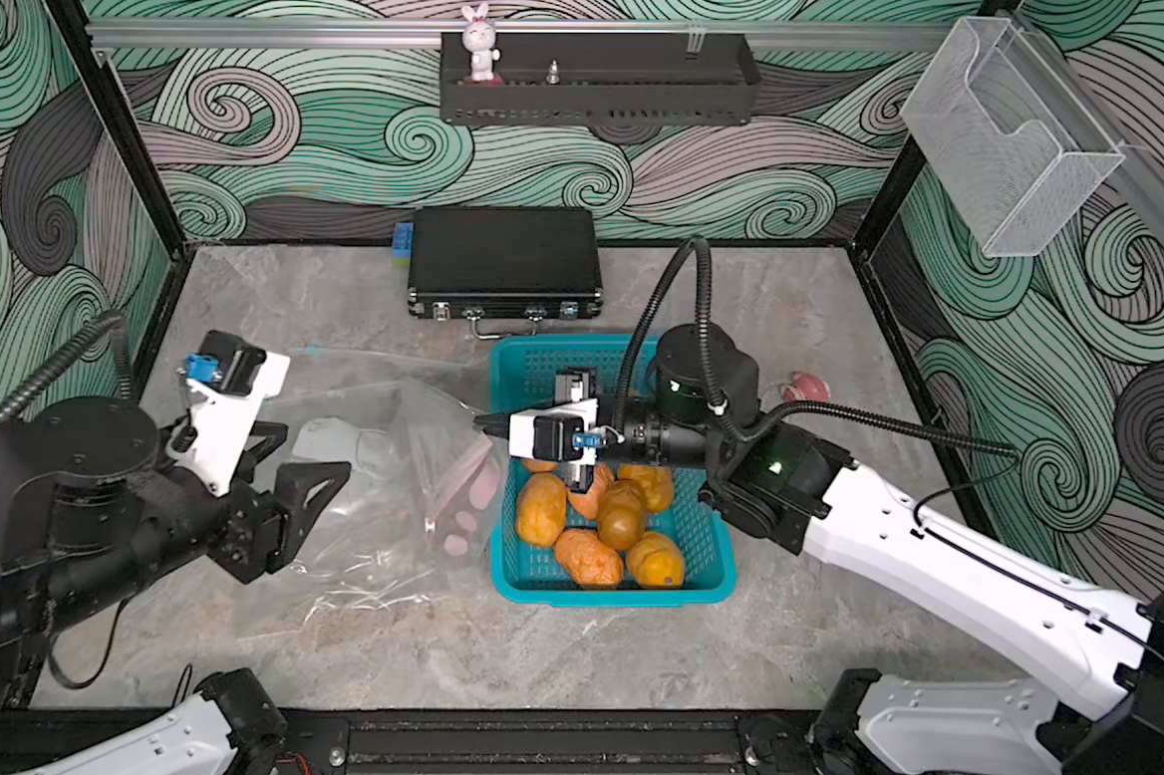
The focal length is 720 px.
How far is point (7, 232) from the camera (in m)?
0.847
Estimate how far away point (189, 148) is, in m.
1.139
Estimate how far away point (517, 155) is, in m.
1.155
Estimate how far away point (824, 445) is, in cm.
53.3
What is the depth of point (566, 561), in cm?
84.4
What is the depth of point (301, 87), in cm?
106.1
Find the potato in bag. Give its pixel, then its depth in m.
(621, 516), 0.836 m
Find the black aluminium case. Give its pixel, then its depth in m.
(452, 249), 1.166 m
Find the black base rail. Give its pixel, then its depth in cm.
(392, 753), 76.0 cm
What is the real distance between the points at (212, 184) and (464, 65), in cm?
50.9
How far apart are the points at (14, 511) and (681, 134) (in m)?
1.016
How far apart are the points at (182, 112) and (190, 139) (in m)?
0.053
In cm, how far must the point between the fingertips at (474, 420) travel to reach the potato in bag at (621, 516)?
30.1
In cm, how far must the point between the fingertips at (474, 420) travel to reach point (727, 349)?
22.4
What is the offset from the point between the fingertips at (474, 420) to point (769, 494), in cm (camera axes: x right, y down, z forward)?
20.9, 3.2, -12.1
